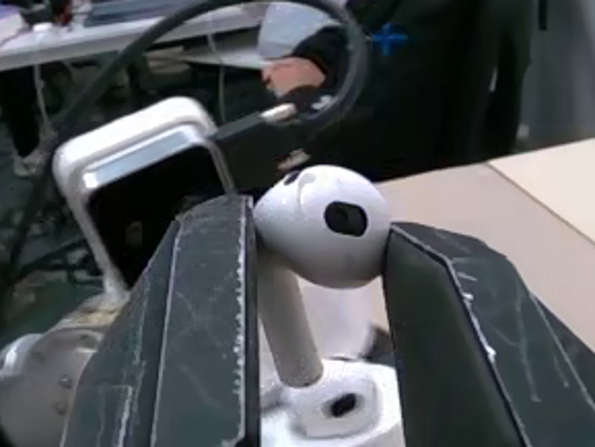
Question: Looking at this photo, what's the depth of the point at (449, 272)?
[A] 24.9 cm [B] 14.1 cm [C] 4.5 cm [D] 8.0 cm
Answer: [D] 8.0 cm

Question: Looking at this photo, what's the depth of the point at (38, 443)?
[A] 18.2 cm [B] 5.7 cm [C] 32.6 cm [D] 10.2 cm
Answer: [C] 32.6 cm

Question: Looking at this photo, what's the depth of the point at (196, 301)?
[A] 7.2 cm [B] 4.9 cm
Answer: [A] 7.2 cm

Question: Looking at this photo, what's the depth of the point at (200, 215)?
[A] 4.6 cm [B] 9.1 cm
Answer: [B] 9.1 cm

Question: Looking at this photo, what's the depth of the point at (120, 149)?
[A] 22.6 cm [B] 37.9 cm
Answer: [A] 22.6 cm

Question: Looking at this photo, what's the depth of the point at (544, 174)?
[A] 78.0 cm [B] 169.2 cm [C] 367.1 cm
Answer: [A] 78.0 cm

